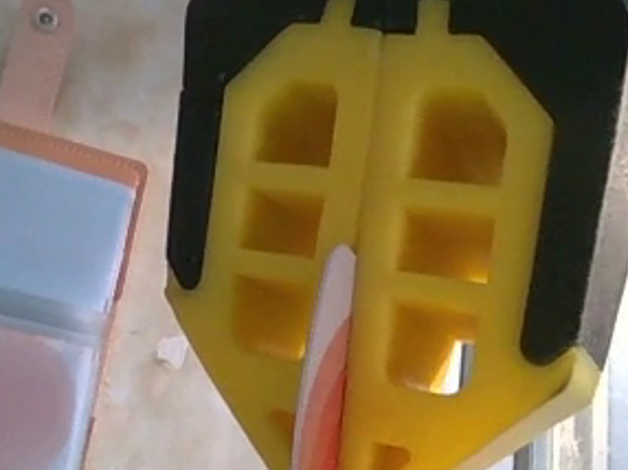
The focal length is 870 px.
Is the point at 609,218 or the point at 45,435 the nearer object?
the point at 609,218

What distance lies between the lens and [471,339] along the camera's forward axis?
103 mm

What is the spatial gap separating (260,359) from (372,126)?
0.105ft

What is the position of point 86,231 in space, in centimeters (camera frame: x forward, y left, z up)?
(32.5, 8.6, 0.1)

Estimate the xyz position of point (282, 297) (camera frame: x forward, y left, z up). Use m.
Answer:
(0.112, 0.004, -0.008)

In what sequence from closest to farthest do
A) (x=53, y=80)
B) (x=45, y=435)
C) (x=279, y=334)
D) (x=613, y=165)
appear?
(x=613, y=165) → (x=279, y=334) → (x=45, y=435) → (x=53, y=80)

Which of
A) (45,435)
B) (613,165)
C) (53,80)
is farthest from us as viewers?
(53,80)

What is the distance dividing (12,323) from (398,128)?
240 mm

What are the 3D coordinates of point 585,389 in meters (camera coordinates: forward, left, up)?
(0.100, -0.031, -0.018)

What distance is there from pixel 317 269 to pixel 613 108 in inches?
1.47

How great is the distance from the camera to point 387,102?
9.6 centimetres

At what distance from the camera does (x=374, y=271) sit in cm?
9.8

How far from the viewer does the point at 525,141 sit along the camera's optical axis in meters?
0.09

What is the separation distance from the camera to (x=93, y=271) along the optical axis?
32.0 centimetres

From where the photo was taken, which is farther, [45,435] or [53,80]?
[53,80]

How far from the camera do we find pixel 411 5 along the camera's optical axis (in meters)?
0.09

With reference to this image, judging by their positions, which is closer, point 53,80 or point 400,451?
point 400,451

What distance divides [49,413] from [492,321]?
237mm

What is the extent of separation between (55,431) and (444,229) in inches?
9.16

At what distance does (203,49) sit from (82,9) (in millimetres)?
279

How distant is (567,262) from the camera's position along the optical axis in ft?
0.29

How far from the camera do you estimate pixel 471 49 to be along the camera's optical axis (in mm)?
91

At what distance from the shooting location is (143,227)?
1.121 feet
